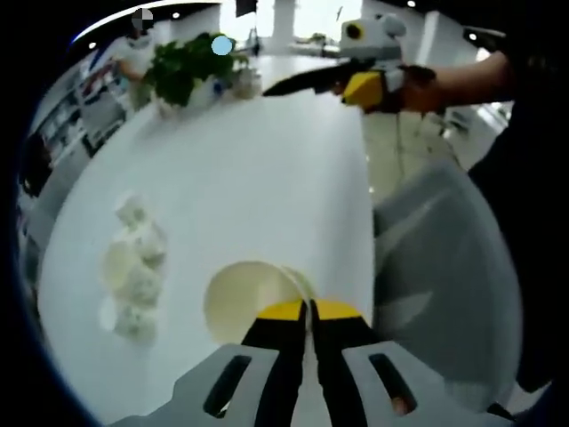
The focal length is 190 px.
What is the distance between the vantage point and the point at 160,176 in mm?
339

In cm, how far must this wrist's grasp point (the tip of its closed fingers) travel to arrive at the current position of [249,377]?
8.2

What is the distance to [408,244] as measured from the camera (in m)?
0.247

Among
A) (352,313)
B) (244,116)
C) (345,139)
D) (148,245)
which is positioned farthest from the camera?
(244,116)

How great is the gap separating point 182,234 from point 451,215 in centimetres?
39.5

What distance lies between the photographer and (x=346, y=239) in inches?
10.96

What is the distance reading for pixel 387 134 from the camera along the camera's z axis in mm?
1944

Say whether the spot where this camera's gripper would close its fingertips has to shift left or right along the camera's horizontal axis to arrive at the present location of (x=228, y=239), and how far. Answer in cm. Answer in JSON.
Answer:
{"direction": "left", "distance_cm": 11.2}

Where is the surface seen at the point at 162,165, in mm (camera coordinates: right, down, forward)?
(-354, -132, 359)

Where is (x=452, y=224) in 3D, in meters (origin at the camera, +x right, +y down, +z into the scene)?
(0.183, 0.007, 0.180)

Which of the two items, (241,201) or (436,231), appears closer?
(436,231)

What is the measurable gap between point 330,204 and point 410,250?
0.490ft

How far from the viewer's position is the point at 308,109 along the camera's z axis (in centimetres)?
51.4

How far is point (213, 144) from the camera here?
399mm

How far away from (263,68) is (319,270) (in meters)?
1.222

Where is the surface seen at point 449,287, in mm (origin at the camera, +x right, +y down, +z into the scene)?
(171, 81, 164)

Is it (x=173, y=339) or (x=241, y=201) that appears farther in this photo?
(x=241, y=201)

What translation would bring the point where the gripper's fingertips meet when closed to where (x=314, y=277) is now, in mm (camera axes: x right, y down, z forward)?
(16, 27, 121)

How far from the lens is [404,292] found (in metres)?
0.231

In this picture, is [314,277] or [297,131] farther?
[297,131]

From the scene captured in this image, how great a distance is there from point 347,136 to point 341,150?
7.0 centimetres

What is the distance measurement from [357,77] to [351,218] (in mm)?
219

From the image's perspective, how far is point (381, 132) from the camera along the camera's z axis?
1965 millimetres

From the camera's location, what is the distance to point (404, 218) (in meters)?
0.262

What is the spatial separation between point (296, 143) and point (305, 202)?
0.559 feet

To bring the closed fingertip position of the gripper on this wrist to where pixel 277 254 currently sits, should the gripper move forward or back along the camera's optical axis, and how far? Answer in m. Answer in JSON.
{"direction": "forward", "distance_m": 0.135}

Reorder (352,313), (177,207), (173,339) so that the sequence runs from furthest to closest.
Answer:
(177,207) → (173,339) → (352,313)
